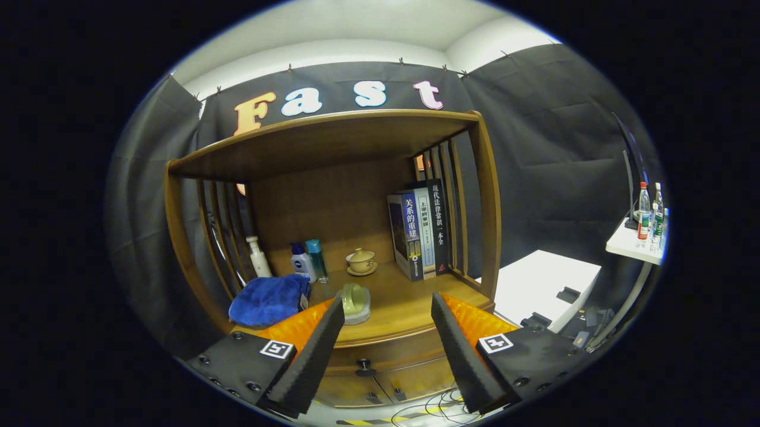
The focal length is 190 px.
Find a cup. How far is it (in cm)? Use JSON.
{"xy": [361, 261], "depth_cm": 52.4}
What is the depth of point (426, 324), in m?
0.295
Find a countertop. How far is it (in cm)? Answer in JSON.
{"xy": [409, 302], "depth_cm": 37.7}
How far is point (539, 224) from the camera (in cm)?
89.3
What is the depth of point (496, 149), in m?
1.089
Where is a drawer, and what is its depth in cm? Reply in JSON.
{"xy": [380, 354], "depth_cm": 26.7}
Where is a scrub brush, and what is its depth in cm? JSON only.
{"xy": [355, 301], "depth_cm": 35.5}
